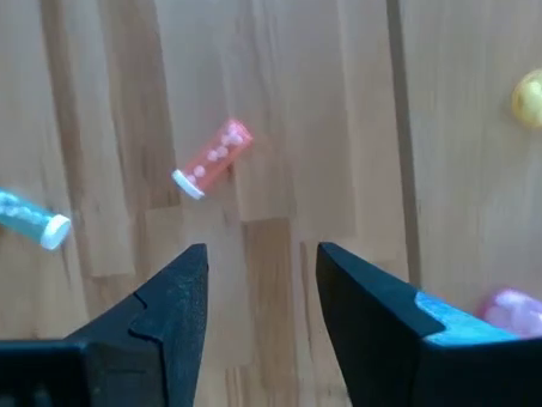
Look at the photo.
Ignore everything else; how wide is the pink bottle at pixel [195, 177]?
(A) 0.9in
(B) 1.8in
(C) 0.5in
(A)
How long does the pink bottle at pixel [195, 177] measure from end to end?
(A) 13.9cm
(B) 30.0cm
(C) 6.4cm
(C)
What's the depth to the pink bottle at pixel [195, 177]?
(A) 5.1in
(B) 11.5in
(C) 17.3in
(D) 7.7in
(B)
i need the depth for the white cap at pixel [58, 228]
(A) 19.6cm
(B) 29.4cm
(B)
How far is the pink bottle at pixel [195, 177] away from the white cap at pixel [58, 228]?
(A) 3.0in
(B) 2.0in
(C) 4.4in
(C)
